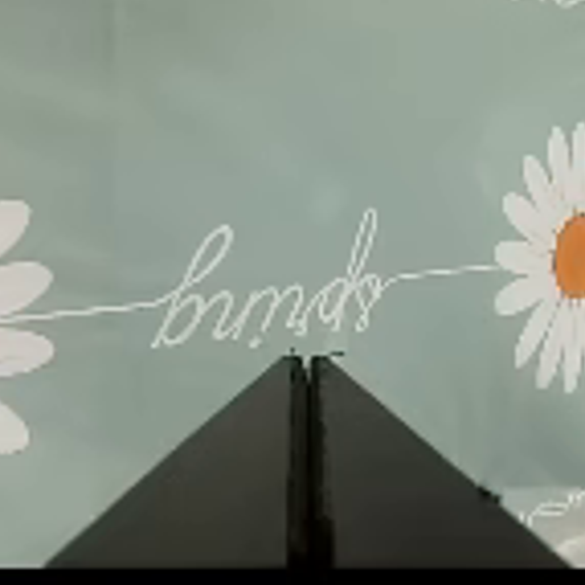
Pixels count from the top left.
Who's farther from the camera here, the point at (497,447) or the point at (161,296)? Answer: The point at (497,447).
79cm: is the point at (521,439) farther than that from the camera? (Y/N) Answer: N.
How far off is the point at (145,394) from whoever took this picture? [cm] Answer: 30.6cm.
Depth estimate for the point at (497,96), please. [cm] Answer: 39.6cm.
Could you figure out which of the point at (169,34) and the point at (386,362) is farther away? Answer: The point at (386,362).
How much is the distance from the point at (169,34) to the point at (521,439)? [cm] Answer: 23.9cm.
Find the distance between the point at (161,296) and the point at (145,394). [cm] Answer: 3.1cm.
